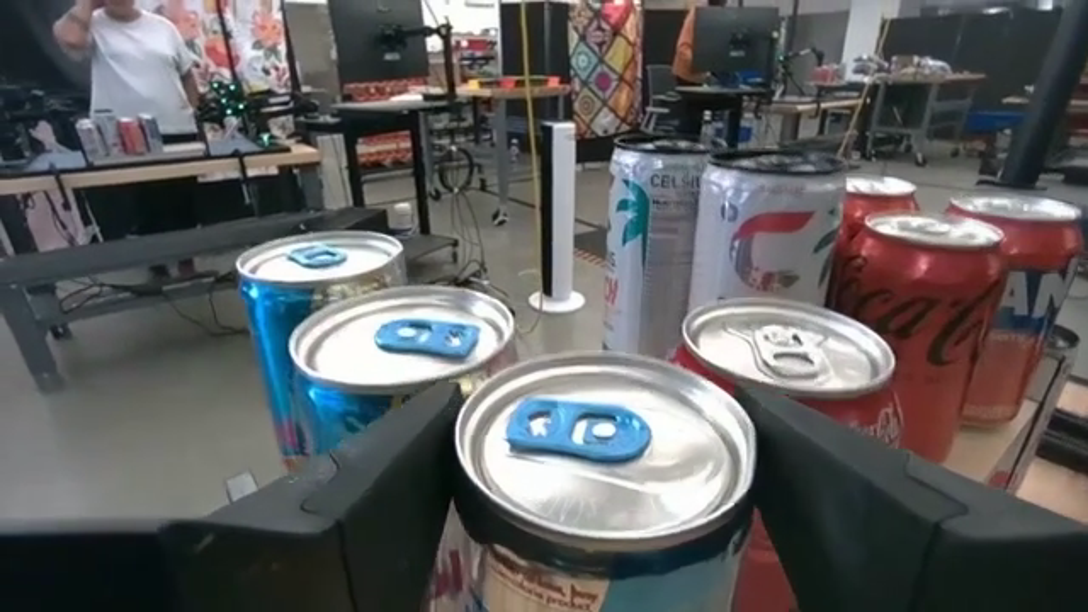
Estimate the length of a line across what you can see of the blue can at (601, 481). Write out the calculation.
Physical span ≈ 4.4 cm
Opposite edges: (459, 481), (750, 481)
Apparent span = 750 - 459 = 291 px
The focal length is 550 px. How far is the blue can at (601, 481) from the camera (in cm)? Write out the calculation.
Distance from the camera = focal length × physical span / apparent span = 550 × 4.4 / 291 = 8.3 cm
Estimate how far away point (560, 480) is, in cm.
8.2
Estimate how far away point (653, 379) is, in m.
0.10
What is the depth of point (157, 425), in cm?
200.0
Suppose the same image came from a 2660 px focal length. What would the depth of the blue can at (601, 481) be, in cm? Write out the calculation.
Distance from the camera = focal length × physical span / apparent span = 2660 × 4.4 / 291 = 40.2 cm
